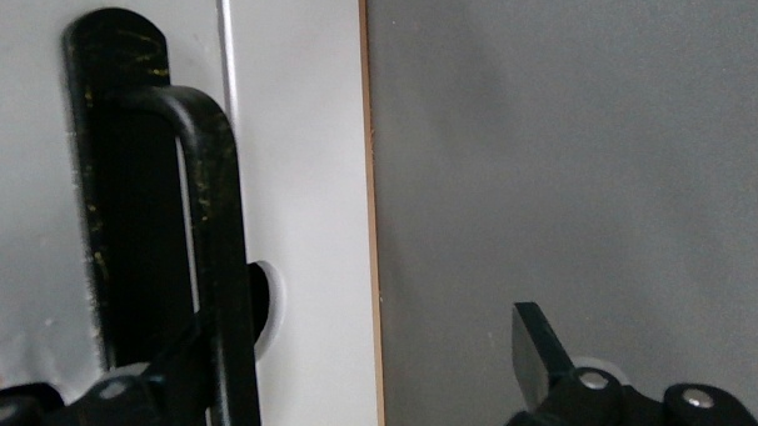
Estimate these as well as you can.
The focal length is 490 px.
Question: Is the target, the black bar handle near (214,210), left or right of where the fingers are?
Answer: left

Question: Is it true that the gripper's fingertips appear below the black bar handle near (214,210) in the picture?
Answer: yes

